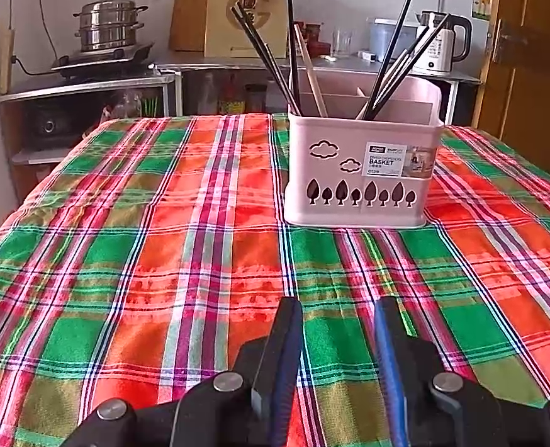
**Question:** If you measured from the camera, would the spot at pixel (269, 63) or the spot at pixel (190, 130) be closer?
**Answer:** the spot at pixel (269, 63)

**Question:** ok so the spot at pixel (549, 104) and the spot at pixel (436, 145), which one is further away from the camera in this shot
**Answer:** the spot at pixel (549, 104)

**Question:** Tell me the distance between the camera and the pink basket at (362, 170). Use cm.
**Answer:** 35.7 cm

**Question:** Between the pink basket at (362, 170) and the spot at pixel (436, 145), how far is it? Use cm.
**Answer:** 7.6 cm

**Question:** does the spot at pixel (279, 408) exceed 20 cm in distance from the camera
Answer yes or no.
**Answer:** no

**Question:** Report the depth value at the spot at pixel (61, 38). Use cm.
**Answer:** 144.7 cm

